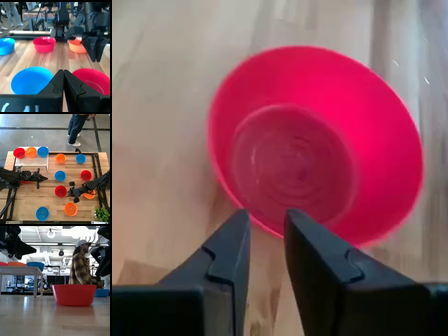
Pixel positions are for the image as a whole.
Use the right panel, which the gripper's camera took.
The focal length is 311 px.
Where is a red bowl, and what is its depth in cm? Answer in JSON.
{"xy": [315, 140], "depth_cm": 21.1}
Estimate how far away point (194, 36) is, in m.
0.229
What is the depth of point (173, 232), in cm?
17.6
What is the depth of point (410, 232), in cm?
19.9
